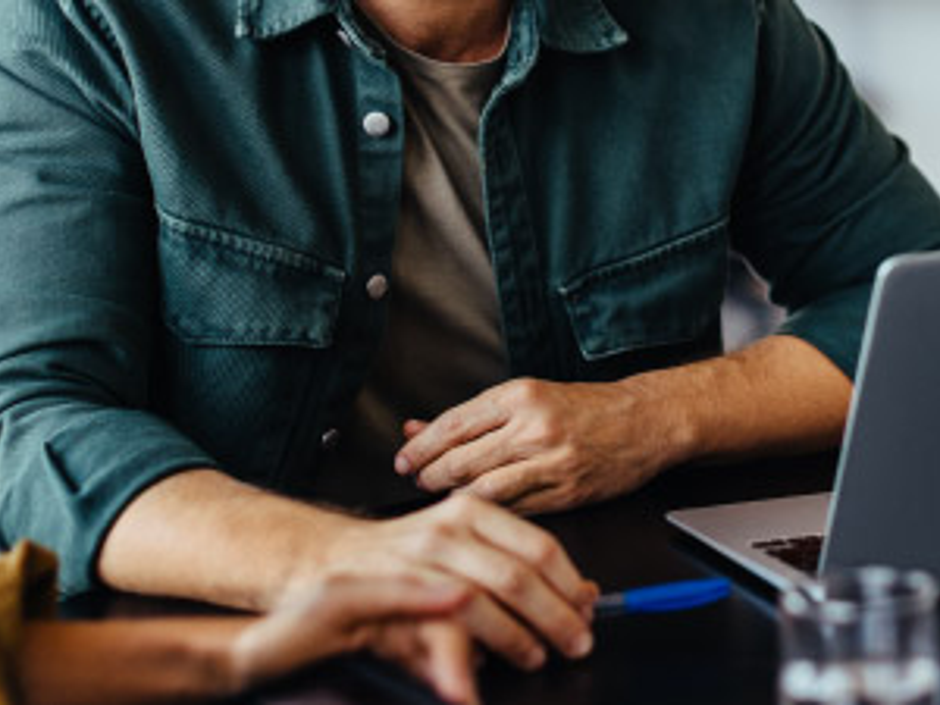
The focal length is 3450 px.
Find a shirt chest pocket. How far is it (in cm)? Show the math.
Pixel: (245, 346)
Edge pixels: (224, 230), (274, 487)
Span in pixels = √((274 − 224)² + (487 − 230)²) = 262 px
Actual span ≈ 15.7 cm
Distance from the camera = focal length × actual span ÷ span in pixels = 3450 × 15.7 ÷ 262 = 206.7 cm
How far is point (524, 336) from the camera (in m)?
2.184
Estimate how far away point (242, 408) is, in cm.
206.9
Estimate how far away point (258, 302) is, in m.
2.050
